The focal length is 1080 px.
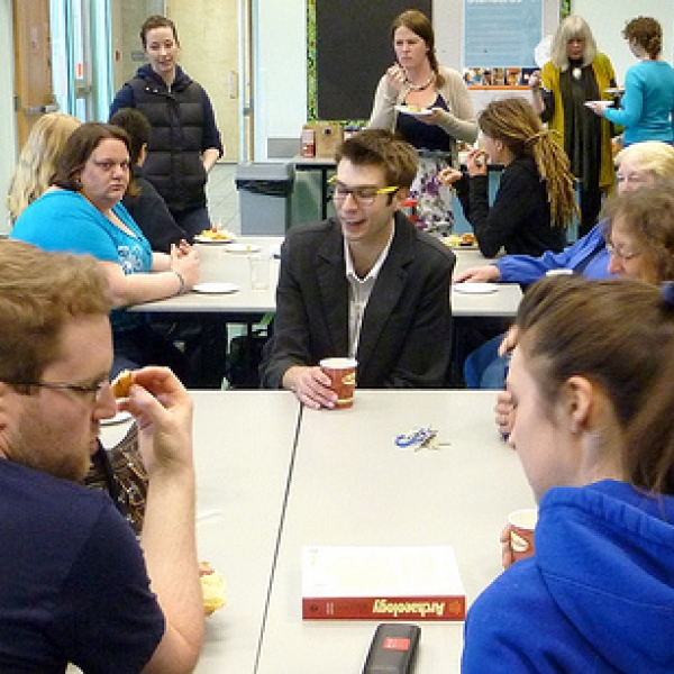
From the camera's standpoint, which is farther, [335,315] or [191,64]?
[191,64]

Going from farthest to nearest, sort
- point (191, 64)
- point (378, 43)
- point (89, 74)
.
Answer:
point (191, 64)
point (89, 74)
point (378, 43)

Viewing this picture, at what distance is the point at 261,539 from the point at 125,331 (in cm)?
213

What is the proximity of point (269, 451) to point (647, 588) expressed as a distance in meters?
1.41

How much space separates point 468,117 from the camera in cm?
565

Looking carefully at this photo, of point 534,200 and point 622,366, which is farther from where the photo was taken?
point 534,200

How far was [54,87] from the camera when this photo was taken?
9.05 meters

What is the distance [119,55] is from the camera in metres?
11.8

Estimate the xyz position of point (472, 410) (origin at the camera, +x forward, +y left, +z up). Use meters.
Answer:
(2.68, -0.34, -0.18)

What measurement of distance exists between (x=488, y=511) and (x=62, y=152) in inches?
89.4

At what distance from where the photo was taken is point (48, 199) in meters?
3.53

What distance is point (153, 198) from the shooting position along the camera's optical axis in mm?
4660

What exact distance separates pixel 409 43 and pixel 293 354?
9.80 ft

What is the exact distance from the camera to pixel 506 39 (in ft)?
29.3

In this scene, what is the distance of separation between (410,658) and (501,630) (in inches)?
16.3

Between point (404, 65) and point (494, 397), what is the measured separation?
10.6ft

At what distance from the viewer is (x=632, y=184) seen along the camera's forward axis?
380 cm

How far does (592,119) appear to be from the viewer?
779cm

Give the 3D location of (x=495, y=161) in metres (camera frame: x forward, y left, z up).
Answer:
(4.66, -0.69, 0.76)

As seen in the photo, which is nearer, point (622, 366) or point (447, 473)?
point (622, 366)

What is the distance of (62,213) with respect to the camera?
3510mm

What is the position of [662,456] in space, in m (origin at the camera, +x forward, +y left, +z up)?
(1.18, -0.36, -0.13)

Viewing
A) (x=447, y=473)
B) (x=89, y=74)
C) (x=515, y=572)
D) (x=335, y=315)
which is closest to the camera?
(x=515, y=572)
